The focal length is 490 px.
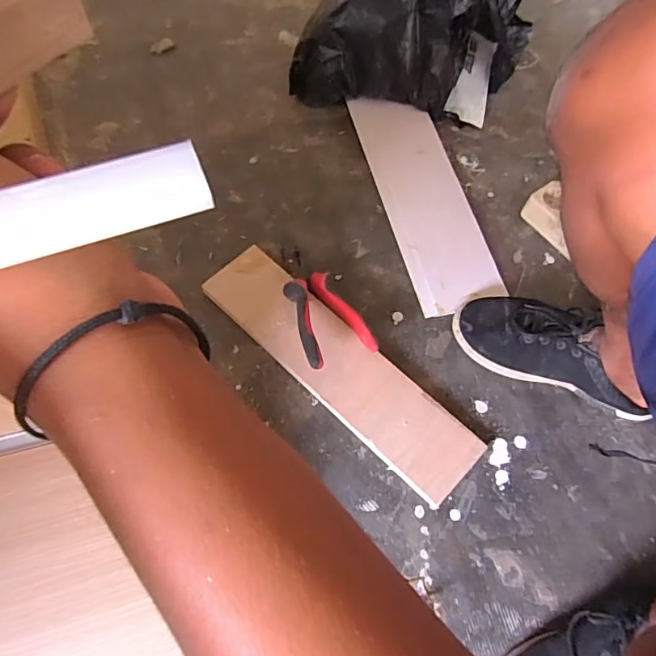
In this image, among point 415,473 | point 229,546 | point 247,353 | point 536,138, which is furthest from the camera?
point 536,138

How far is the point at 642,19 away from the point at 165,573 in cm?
33.3

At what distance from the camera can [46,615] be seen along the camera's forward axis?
406 millimetres

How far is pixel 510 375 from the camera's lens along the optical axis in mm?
617

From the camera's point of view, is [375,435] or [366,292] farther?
[366,292]

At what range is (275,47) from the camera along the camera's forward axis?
2.986 feet

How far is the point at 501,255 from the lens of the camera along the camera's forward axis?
713 millimetres

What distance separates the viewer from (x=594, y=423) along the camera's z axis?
59.9 cm

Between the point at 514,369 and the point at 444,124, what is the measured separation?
431 mm

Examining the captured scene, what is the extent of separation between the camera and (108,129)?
800mm

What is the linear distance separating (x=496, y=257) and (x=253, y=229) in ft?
1.144

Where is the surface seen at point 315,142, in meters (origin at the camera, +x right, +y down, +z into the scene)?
(-0.018, -0.286, 0.792)

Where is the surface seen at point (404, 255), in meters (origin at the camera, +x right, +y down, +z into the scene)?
(0.107, -0.100, 0.699)

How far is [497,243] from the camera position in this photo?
72.4cm

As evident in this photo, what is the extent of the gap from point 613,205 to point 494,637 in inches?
17.17

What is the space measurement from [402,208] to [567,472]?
42.3 centimetres

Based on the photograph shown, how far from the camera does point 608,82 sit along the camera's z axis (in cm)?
28.3

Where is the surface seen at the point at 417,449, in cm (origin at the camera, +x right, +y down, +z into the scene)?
(10.3, 14.0, 55.7)

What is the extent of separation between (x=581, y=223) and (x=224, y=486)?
32.5 centimetres

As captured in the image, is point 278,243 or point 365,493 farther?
point 278,243

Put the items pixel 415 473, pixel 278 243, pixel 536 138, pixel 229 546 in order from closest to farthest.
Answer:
pixel 229 546
pixel 415 473
pixel 278 243
pixel 536 138

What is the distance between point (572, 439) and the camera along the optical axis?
587 millimetres

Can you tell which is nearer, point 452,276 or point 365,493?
point 365,493
